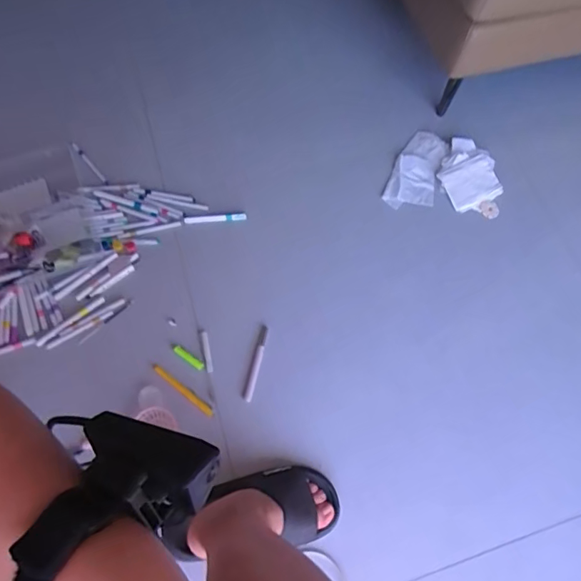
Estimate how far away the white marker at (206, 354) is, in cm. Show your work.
Opposite edges: (202, 329), (210, 373)
Physical span parallel to the image plane ≈ 8.2 cm
Span in pixels = sqrt((210 - 202)^2 + (373 - 329)^2) = 45 px
Focal length ≈ 470 px
Depth = focal length * physical span / span in pixels = 470 * 8.2 / 45 = 85.6 cm
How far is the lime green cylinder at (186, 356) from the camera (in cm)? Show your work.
Opposite edges: (172, 345), (204, 369)
Physical span parallel to the image plane ≈ 7.3 cm
Span in pixels = sqrt((204 - 172)^2 + (369 - 345)^2) = 40 px
Depth = focal length * physical span / span in pixels = 470 * 7.3 / 40 = 85.8 cm
